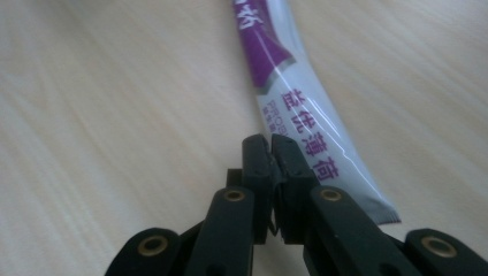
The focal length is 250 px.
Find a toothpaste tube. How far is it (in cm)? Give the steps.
Pixel: (300, 117)
Edges: (272, 133), (331, 103)
Size in pixels = sqrt((331 - 272)^2 + (133 - 103)^2) = 66 px
True size ≈ 2.9 cm
Depth = focal length * true size / size in pixels = 250 * 2.9 / 66 = 11.0 cm
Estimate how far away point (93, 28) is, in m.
0.162
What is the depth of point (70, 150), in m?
0.134
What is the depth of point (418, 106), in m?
0.134
